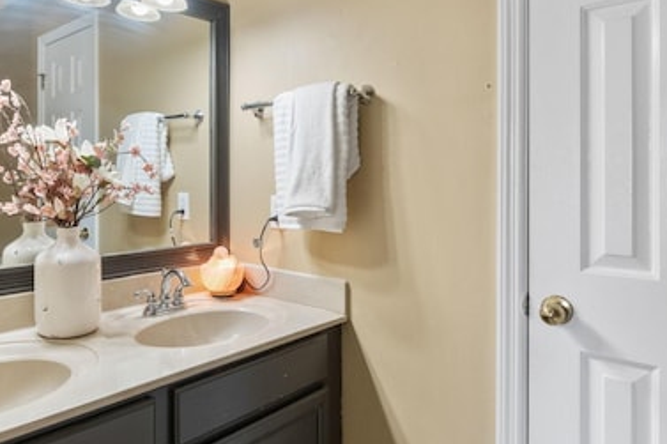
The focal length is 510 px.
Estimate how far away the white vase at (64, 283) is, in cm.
137.4
